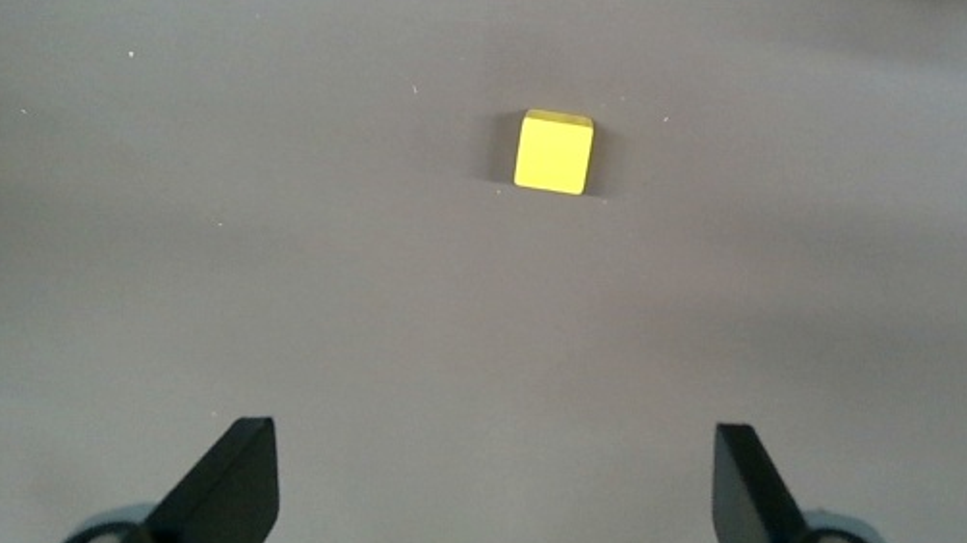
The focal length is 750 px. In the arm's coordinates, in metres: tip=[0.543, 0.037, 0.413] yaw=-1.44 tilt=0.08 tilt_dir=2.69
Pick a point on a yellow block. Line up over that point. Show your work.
Yellow block: pixel (553, 149)
Where the gripper would land: (555, 160)
Error right in the image ≈ -0.001 m
Error up in the image ≈ 0.007 m
Image right, in the arm's axes = (cos(yaw), sin(yaw)) = (cos(-1.44), sin(-1.44)) = (0.130, -0.991)
Image up, in the arm's axes = (-sin(yaw), cos(yaw)) = (0.991, 0.130)
Move = error right × image right + error up × image up = -0.001 × (0.130, -0.991) + 0.007 × (0.991, 0.130) = (0.007, 0.002) m
Goal = tip + move = (0.543, 0.037) + (0.007, 0.002) = (0.550, 0.039) m
Distance to move = √(0.007² + 0.002²) = 0.007 m
Lined up before the move (within 0.02 m)? 0.007 < 0.02, so yes
